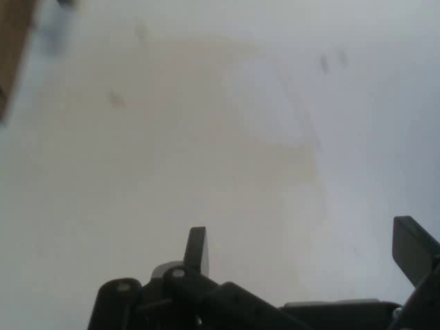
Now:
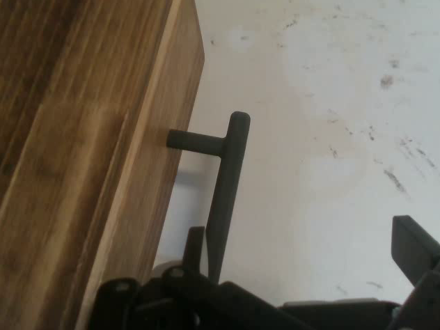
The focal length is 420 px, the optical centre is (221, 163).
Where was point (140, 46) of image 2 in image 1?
out of view
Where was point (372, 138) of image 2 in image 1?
out of view
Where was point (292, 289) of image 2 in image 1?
out of view
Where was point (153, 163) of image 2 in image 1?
out of view
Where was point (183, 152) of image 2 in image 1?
out of view
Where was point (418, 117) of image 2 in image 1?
out of view
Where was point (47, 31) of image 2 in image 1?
out of view
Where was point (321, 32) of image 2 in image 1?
out of view
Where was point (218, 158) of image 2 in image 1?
out of view
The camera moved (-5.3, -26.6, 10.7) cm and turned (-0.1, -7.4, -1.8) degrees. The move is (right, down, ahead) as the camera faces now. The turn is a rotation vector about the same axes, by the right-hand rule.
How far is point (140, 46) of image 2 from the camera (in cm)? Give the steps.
Same point in image 1: out of view, so can't triangulate
Estimated depth ≈ 24.7 cm
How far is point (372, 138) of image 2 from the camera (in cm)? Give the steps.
Same point in image 1: out of view, so can't triangulate
Estimated depth ≈ 36.3 cm
